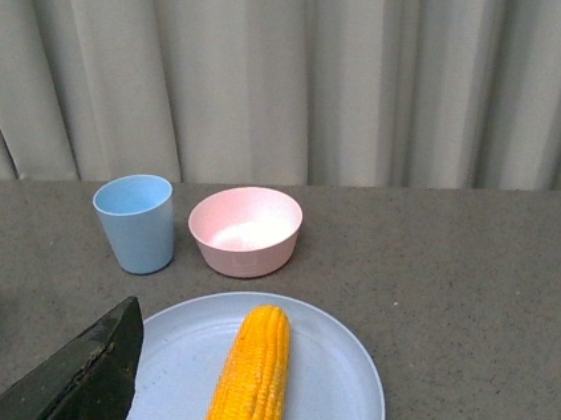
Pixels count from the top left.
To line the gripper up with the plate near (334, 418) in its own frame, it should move 14 mm to the right and 270 mm down.
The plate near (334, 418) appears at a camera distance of 389 mm.
